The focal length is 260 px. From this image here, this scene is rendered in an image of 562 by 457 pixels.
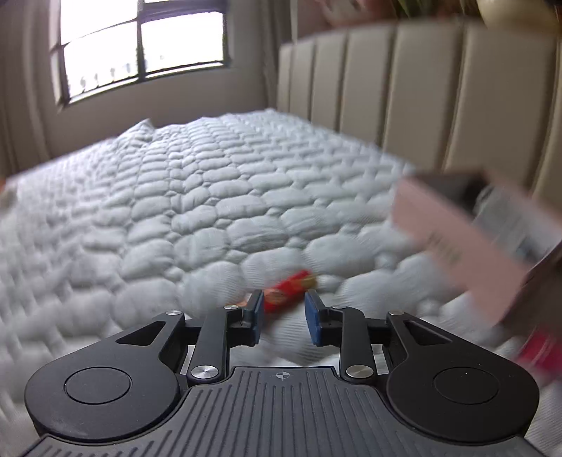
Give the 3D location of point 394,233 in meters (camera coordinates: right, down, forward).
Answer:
(0.141, 0.004, 0.309)

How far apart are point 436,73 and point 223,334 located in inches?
21.76

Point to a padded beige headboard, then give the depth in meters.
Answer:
(421, 92), 0.427 meters

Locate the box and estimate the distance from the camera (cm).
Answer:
(466, 242), 21.2 cm

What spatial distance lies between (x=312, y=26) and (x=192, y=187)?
3.580 feet

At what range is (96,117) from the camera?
1483 millimetres

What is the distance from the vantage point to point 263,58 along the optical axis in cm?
174.2

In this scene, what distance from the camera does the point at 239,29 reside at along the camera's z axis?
1578 millimetres

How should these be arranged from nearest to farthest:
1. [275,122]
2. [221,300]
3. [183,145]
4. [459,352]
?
1. [459,352]
2. [221,300]
3. [183,145]
4. [275,122]

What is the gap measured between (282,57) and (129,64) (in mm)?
1329

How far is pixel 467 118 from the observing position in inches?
13.68

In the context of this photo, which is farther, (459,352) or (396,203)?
(396,203)

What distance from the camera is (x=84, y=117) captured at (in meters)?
1.432

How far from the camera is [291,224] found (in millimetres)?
332

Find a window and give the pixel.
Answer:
(140, 46)

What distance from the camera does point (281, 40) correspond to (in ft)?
5.096

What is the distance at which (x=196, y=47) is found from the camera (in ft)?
5.207

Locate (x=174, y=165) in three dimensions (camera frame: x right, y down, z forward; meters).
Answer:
(-0.253, -0.154, 0.566)

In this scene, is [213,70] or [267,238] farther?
[213,70]

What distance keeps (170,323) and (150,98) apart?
81.86 inches
